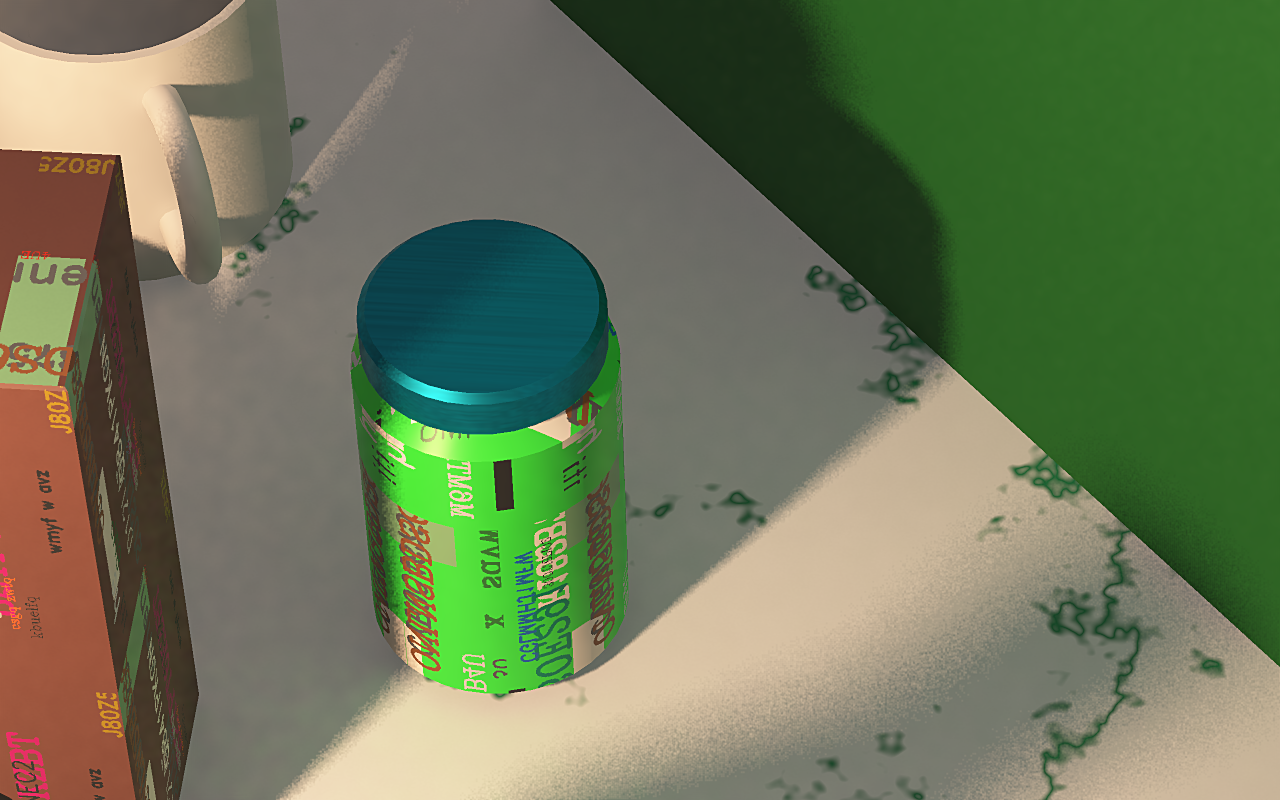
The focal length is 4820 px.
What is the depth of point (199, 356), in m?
1.328
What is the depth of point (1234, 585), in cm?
124.7
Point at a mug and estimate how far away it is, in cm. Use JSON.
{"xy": [158, 113], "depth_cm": 128.5}
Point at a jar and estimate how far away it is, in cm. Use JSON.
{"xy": [491, 455], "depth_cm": 117.1}
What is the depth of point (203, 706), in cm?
124.7
